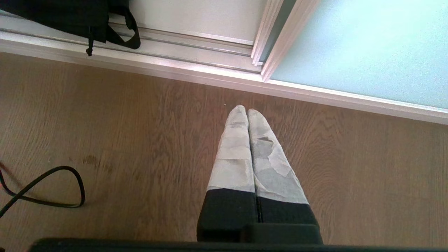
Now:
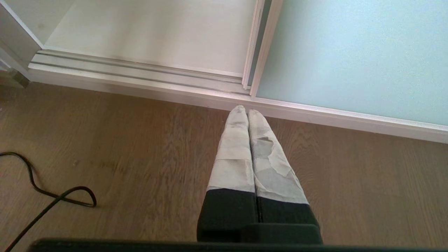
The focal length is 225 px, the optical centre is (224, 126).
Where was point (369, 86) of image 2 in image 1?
[435, 79]
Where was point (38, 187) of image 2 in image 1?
[12, 190]
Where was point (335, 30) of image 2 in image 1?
[421, 11]
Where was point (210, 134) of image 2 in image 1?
[209, 121]
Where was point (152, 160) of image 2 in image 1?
[140, 155]
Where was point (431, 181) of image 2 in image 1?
out of view
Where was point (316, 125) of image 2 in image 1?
[343, 109]
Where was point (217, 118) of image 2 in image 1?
[218, 100]
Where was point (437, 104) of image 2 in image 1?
out of view
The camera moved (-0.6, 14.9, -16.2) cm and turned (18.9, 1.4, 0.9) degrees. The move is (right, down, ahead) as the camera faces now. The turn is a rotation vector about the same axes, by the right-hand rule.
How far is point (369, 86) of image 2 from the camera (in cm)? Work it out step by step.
Match in image 1: (435, 79)
Lens distortion: small
Without the rotation = (435, 79) rotated by (-18.9, -1.4, -0.9) degrees = (422, 151)
Shift in y = 151 - 86 = 65 px
Pixels from centre = 151 - 126 = 25 px
Depth = (focal length · move down - pixels from centre · move ahead) / shift = (225 · 14.9 - 25 · (-16.2)) / 65 = (3352.5 - (-405)) / 65 = 3757.5 / 65 = 57.8 cm
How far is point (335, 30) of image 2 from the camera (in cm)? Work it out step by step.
Match in image 1: (421, 11)
Lens distortion: small
Without the rotation = (421, 11) rotated by (-18.9, -1.4, -0.9) degrees = (391, 92)
Shift in y = 92 - 30 = 62 px
Pixels from centre = 92 - 126 = -34 px
Depth = (focal length · move down - pixels from centre · move ahead) / shift = (225 · 14.9 - (-34) · (-16.2)) / 62 = (3352.5 - 550.8) / 62 = 2801.7 / 62 = 45.2 cm
